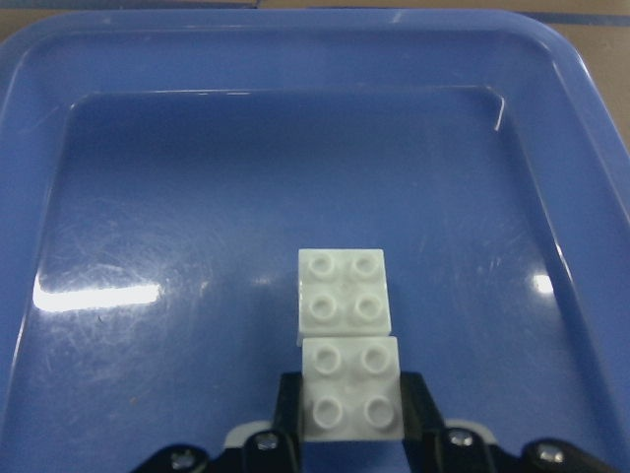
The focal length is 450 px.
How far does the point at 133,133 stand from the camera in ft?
0.70

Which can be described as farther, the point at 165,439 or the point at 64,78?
the point at 64,78

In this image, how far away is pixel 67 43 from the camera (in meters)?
0.20

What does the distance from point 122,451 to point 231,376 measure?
4.2 cm

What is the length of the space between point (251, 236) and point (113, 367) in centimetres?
7.1

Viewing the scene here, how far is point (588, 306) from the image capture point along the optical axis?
0.18m

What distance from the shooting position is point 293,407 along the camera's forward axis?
128mm

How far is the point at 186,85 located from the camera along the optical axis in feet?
0.74

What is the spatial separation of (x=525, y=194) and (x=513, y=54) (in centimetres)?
7.2

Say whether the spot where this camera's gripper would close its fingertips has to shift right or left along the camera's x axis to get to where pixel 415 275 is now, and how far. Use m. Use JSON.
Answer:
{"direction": "right", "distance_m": 0.028}

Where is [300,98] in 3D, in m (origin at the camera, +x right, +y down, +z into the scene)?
(-0.010, -0.069, 0.231)

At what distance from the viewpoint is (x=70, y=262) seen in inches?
7.20

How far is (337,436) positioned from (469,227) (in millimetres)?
108

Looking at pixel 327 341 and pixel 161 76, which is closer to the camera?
pixel 327 341

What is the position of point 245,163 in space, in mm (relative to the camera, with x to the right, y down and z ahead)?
(-35, -32, 210)

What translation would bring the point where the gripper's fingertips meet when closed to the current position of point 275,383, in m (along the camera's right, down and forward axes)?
(-0.027, -0.005, 0.006)

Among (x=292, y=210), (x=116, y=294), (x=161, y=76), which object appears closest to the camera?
(x=116, y=294)

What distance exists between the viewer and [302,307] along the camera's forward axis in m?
0.16

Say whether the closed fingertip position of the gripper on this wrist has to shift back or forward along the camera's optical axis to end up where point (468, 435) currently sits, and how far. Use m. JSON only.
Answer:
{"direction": "back", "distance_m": 0.047}

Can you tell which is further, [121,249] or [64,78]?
[64,78]

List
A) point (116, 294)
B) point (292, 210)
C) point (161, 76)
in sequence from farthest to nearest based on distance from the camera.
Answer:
point (161, 76) → point (292, 210) → point (116, 294)

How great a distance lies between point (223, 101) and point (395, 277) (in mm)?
122

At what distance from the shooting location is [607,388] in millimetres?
169

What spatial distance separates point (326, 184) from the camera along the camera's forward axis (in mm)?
207

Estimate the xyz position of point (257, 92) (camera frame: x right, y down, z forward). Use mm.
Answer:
(-32, -71, 230)

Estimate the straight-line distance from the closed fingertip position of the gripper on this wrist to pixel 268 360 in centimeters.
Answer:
3.4
